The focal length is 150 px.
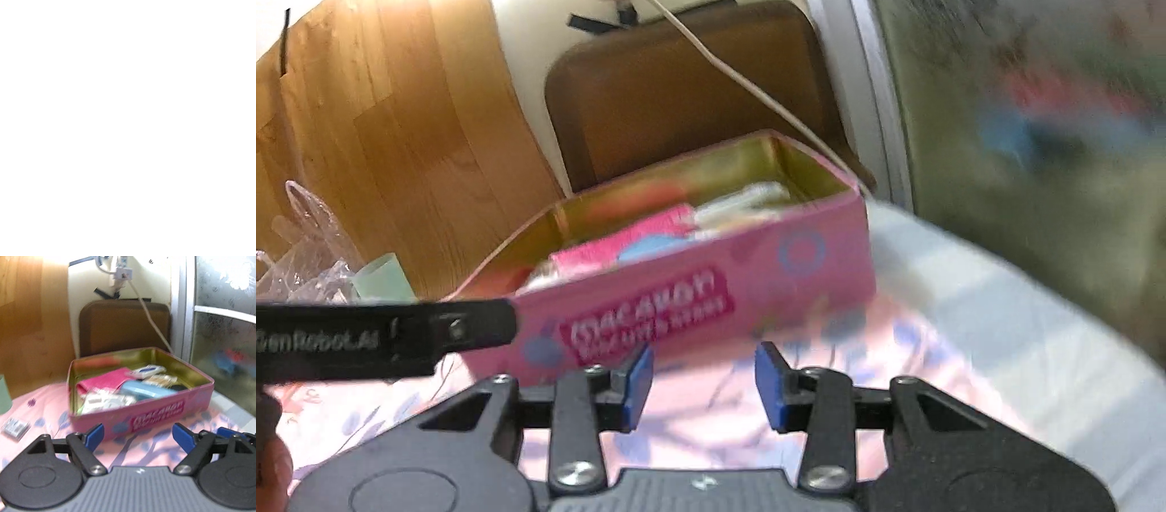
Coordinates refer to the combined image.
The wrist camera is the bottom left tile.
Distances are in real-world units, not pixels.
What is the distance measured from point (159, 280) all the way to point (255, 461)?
25.07 inches

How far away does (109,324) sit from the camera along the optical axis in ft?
1.52

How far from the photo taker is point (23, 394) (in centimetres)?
42.9

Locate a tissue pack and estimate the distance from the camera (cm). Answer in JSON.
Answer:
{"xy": [149, 370], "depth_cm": 44.9}

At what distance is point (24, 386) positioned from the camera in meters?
0.43

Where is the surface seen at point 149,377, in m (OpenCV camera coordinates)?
(0.060, -0.018, 0.418)

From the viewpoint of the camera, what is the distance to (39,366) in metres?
0.43

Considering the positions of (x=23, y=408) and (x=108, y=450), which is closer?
(x=108, y=450)

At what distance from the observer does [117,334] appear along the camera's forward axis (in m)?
0.49

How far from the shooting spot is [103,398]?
0.31 metres

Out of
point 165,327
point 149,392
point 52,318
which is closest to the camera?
point 149,392

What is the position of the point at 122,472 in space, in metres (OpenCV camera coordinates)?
(-0.003, 0.039, 0.057)

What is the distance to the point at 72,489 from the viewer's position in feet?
0.14

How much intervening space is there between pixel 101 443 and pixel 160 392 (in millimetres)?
161

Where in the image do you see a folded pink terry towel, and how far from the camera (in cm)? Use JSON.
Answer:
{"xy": [105, 381], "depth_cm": 41.1}

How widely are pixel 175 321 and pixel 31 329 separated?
545 millimetres

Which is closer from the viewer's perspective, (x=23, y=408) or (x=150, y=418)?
(x=150, y=418)

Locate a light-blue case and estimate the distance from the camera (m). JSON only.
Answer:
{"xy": [144, 391], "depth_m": 0.318}

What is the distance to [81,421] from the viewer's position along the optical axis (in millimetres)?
213

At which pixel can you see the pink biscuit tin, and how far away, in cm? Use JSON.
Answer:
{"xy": [156, 411], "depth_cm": 24.9}

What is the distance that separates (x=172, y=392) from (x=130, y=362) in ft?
0.85

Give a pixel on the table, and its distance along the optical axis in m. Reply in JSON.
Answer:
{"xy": [44, 413], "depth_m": 0.314}
